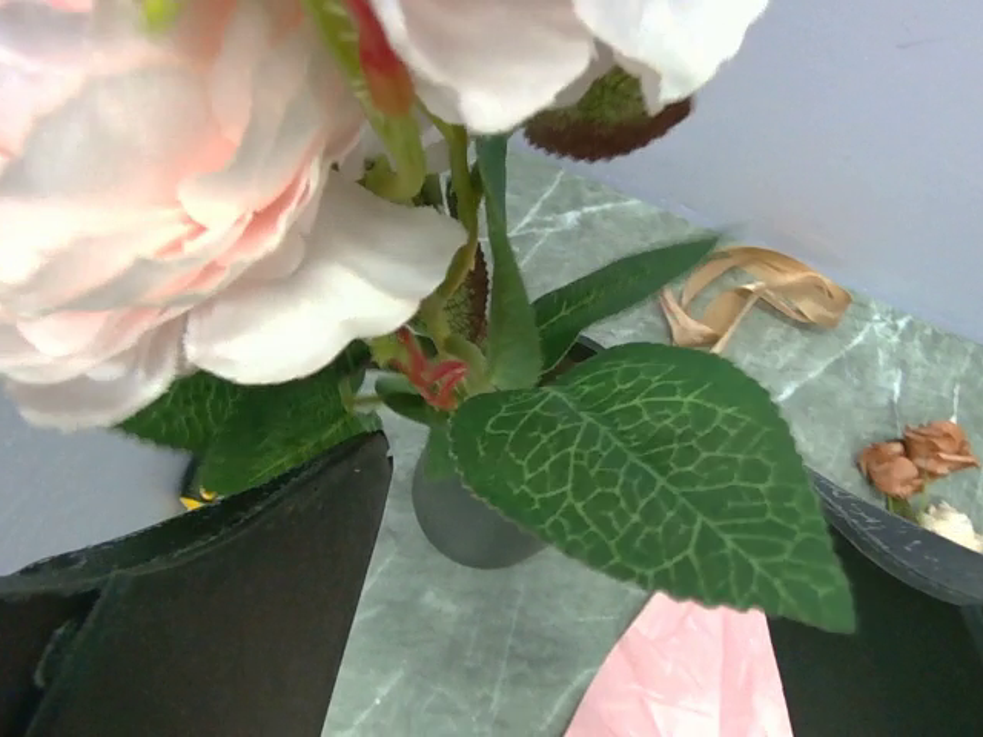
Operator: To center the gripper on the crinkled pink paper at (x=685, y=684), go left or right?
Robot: Right for the crinkled pink paper at (x=685, y=684).
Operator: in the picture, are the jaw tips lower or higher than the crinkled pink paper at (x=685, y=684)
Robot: In the picture, the jaw tips appear higher than the crinkled pink paper at (x=685, y=684).
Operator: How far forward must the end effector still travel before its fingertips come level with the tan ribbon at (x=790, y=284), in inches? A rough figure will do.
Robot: Roughly 13 inches ahead of the tips.
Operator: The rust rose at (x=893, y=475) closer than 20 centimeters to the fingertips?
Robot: nope
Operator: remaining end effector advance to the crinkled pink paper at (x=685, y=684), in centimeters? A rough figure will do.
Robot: About 4 centimeters along the axis.
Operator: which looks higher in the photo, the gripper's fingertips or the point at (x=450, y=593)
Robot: The gripper's fingertips are higher in the photo.
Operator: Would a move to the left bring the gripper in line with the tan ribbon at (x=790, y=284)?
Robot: nope
